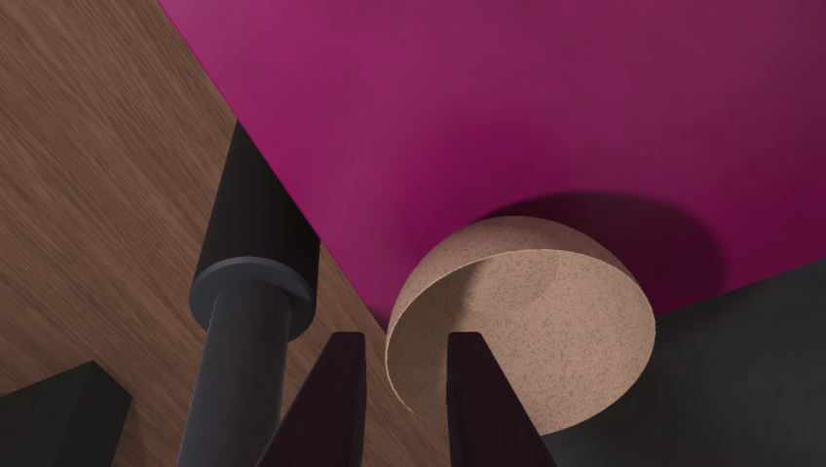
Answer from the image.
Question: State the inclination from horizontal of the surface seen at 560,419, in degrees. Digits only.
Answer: 86

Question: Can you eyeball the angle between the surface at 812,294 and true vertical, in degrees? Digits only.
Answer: 0

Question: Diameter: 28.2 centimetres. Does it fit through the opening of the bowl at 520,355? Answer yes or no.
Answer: no

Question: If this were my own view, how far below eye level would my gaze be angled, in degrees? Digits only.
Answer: 53

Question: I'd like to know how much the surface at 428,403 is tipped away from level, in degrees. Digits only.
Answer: 80

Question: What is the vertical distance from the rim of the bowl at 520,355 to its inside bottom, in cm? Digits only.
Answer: 8.6

